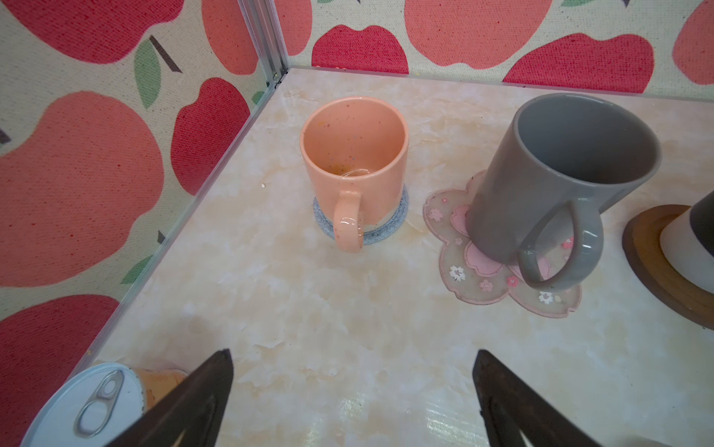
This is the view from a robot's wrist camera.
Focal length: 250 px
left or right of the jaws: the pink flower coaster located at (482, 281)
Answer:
right
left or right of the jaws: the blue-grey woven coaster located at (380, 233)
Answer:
right
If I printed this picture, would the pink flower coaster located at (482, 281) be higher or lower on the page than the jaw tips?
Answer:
higher
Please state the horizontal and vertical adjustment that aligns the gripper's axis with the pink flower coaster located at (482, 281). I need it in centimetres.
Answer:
right: 12.1, then down: 6.5
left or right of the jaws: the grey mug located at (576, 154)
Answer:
right
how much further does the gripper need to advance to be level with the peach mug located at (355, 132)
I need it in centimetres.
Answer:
19.6
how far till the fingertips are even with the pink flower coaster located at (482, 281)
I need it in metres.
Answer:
0.120
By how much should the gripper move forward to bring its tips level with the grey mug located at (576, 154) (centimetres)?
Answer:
13.5
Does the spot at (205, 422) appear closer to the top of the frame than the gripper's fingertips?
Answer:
no
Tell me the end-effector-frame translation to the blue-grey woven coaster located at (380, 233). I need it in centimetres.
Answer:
right: 3.0, then down: 4.2, then forward: 16.4
